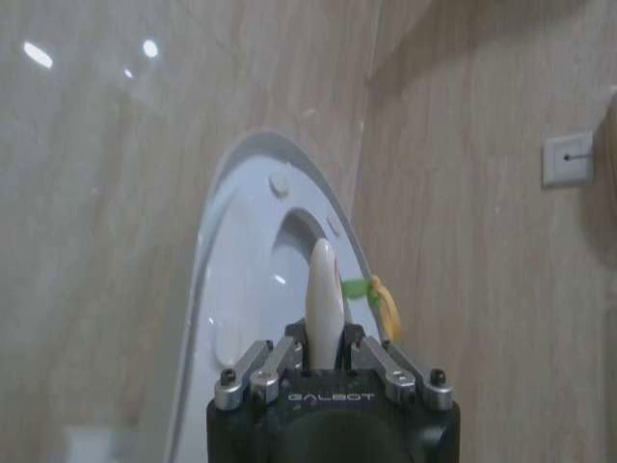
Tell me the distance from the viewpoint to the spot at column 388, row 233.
1005 mm
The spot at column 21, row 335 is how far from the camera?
476 mm
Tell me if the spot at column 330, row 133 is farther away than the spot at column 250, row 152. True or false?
true
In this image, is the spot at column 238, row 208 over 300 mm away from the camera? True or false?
true
